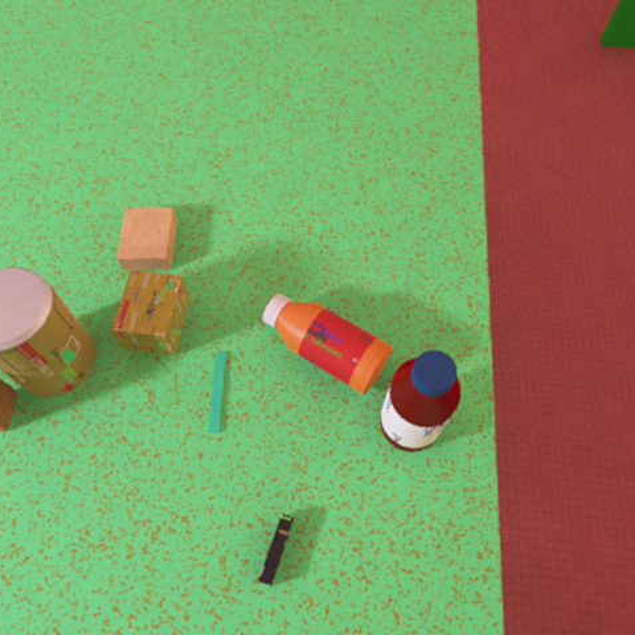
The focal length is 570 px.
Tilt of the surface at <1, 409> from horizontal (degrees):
90
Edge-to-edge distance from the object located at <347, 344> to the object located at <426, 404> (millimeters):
19
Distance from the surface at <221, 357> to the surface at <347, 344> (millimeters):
124
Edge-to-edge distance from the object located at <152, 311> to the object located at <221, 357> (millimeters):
38
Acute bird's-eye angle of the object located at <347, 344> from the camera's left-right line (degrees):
33
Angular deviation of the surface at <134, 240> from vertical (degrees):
90
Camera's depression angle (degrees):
62
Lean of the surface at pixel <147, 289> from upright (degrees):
90
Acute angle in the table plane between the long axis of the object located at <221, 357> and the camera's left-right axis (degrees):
90
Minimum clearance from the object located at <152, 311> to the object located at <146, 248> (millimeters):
26
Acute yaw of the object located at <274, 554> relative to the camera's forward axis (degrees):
18
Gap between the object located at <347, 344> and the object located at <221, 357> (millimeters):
46
